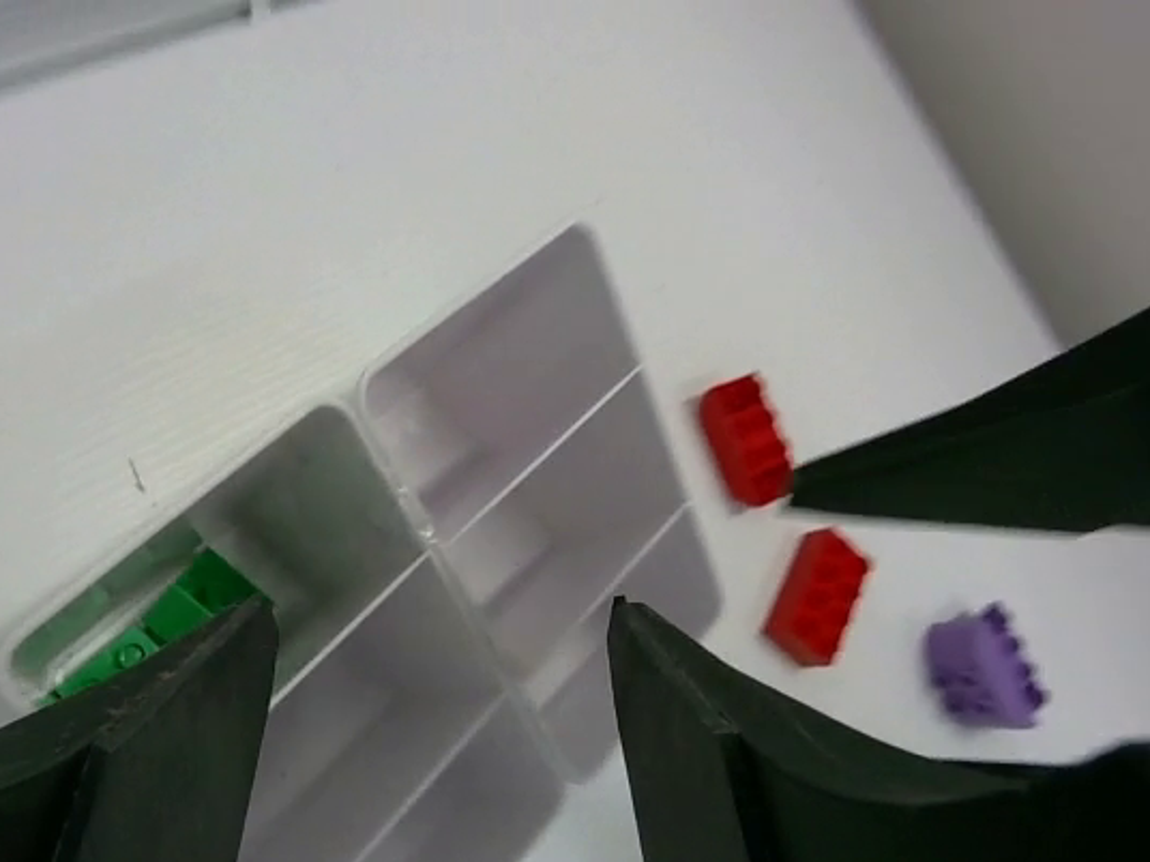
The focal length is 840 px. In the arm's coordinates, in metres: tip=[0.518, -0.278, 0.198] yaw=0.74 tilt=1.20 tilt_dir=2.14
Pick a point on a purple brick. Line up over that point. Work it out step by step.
Purple brick: pixel (985, 685)
Going straight down, the gripper lands at: (340, 663)
Offset right in the picture ≈ 0.362 m
Offset up in the picture ≈ 0.011 m, after correcting for the viewing angle (in raw pixels, the point is below the landing spot)
Picture right, in the arm's axes = (cos(yaw), sin(yaw)) = (cos(0.74), sin(0.74)) = (0.738, 0.674)
Picture up, in the arm's axes = (-sin(yaw), cos(yaw)) = (-0.674, 0.738)
Move = offset right · picture right + offset up · picture up = 0.362 · (0.738, 0.674) + 0.011 · (-0.674, 0.738) = (0.260, 0.252) m
Target = tip + move = (0.518, -0.278) + (0.260, 0.252) = (0.778, -0.026) m
Distance to move = √(0.260² + 0.252²) = 0.362 m
Lined up already (within 0.02 m)? 0.362 ≥ 0.02, so no
